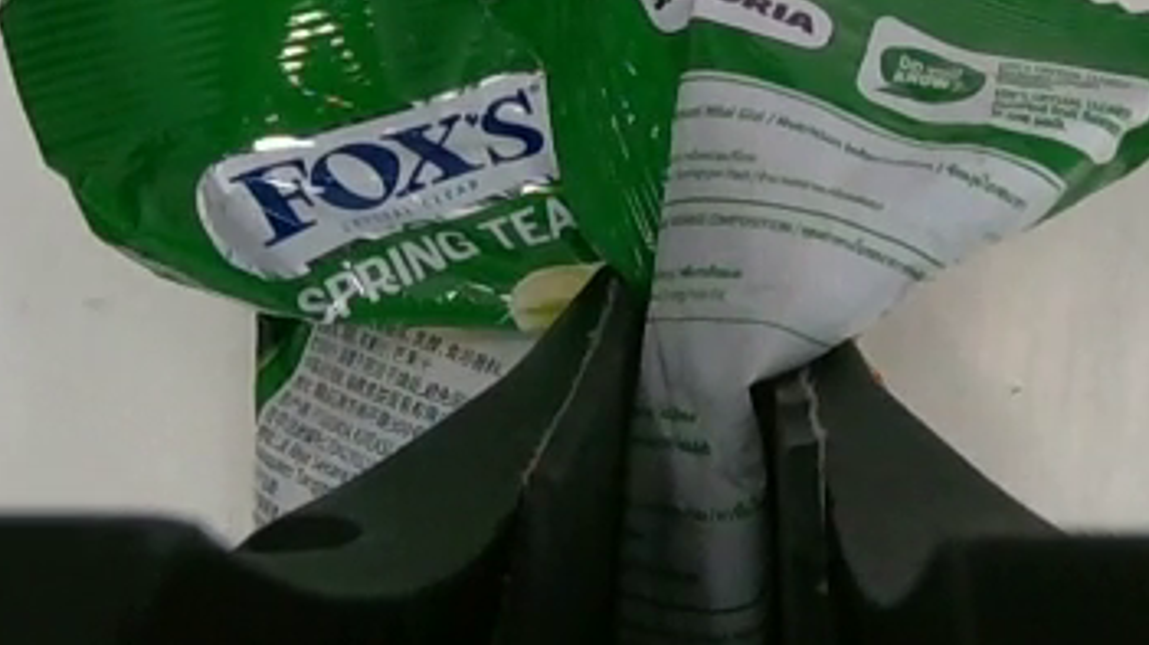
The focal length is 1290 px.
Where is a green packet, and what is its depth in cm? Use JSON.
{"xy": [286, 109], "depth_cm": 14.0}
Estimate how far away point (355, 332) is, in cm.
15.1
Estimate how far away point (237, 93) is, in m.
0.14
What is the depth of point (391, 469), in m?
0.09
